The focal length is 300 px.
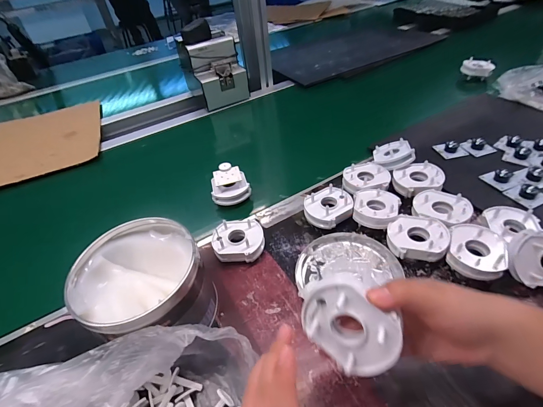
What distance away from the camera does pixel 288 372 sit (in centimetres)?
18.2

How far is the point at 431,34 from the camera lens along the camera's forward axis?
1.089 metres

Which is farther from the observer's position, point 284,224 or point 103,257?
point 284,224

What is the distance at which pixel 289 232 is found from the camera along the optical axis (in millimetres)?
442

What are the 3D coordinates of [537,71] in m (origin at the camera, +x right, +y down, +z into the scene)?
(0.616, -0.305, 0.686)

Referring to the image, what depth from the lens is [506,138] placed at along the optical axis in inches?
21.01

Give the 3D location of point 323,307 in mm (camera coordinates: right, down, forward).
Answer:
(39, 79, 225)

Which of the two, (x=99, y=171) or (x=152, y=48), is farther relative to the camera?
(x=152, y=48)

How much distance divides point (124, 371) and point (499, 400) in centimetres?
32.6

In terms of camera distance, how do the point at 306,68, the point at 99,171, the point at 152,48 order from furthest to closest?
the point at 152,48 > the point at 306,68 > the point at 99,171

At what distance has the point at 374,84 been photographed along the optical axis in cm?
88.1

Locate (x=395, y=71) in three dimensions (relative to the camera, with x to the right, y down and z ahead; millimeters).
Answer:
(353, -377, 844)

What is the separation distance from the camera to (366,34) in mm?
1139

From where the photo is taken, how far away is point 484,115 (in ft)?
2.013

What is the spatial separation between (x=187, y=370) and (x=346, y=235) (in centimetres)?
25.6

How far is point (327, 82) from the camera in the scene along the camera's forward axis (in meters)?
0.887

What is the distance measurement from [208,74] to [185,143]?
0.614 ft

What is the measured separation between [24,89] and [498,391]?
4.741ft

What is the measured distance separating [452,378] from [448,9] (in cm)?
138.9

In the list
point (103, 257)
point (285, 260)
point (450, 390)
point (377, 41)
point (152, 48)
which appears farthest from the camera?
point (152, 48)

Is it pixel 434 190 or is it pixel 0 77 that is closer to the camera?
pixel 434 190

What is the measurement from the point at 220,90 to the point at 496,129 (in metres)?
0.610

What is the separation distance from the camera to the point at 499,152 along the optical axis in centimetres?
52.3
